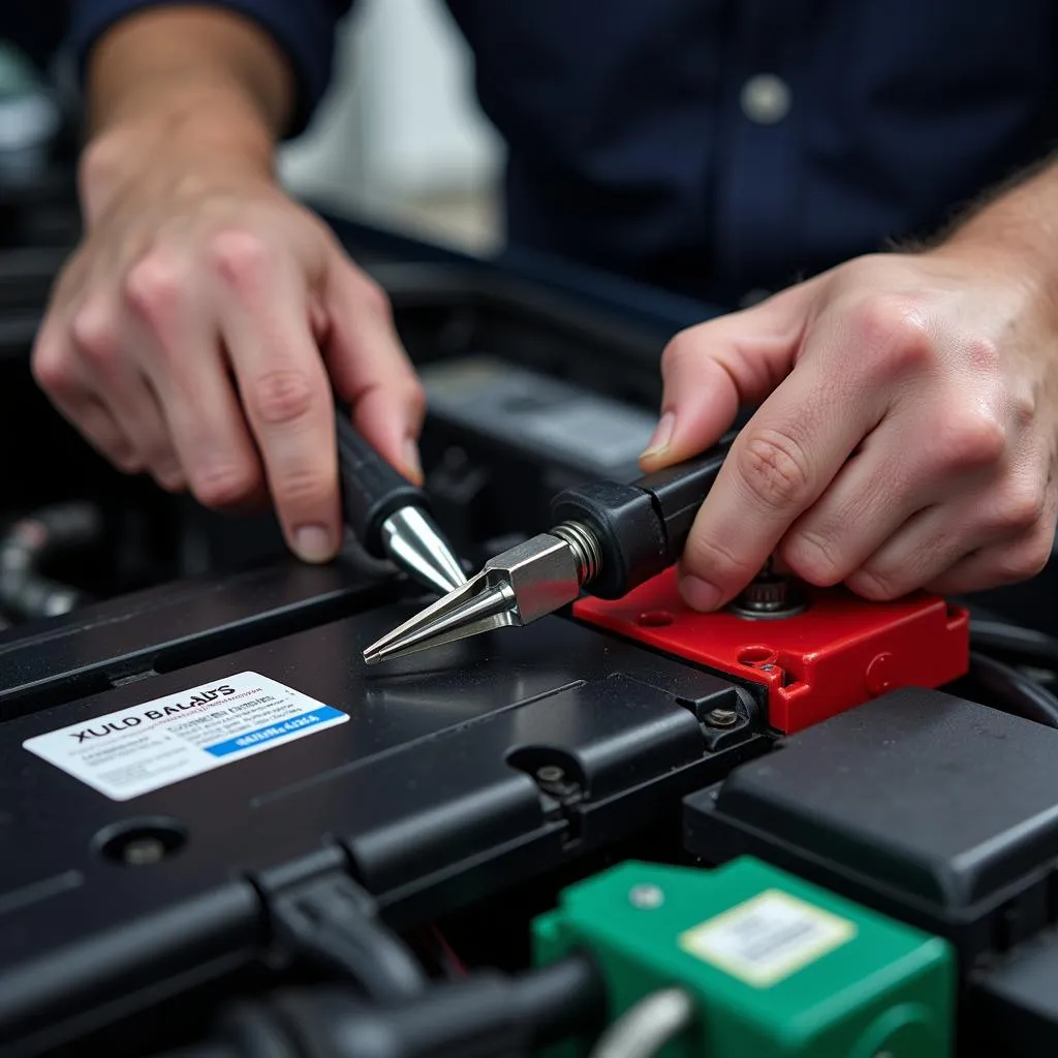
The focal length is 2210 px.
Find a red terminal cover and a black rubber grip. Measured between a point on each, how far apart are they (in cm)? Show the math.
Red terminal cover: at (802, 645), depth ≈ 58.3 cm
Black rubber grip: at (641, 520), depth ≈ 60.0 cm
Offset across the image ≈ 5.3 cm
Depth offset = 60.0 − 58.3 = 1.7 cm
Straight-line distance = √(offset across the image² + depth offset²) = √(5.3² + 1.7²) = 5.6 cm
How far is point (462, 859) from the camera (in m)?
0.508
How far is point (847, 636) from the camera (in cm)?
58.7
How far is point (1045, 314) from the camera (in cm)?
65.0
